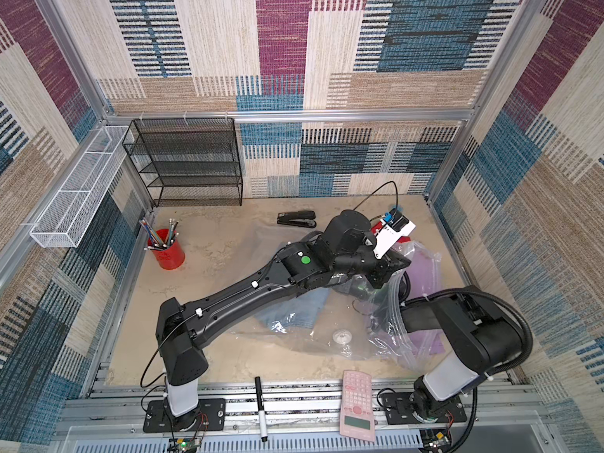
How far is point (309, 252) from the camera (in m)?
0.529
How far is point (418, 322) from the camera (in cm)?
62.3
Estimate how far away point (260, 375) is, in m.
0.805
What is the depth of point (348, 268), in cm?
55.0
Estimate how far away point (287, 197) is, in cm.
125.9
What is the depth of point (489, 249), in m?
0.937
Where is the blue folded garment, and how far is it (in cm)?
(301, 311), 81.0 cm
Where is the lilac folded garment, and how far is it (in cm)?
(426, 275), 77.3 cm
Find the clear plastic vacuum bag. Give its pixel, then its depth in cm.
(352, 315), 79.7 cm
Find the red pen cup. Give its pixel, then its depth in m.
(171, 257), 0.983 m
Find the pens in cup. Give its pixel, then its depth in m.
(157, 245), 0.892 m
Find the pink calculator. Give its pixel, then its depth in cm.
(356, 392), 76.7 cm
